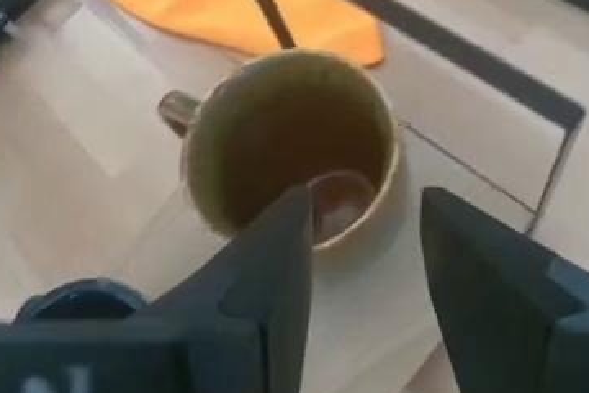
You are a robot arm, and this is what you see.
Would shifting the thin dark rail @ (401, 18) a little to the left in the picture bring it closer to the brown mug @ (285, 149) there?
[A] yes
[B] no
[A]
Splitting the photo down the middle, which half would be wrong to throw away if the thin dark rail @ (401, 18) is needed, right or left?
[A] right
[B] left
[A]
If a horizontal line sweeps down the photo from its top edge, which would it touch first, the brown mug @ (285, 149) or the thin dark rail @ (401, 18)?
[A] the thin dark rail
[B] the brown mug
[A]
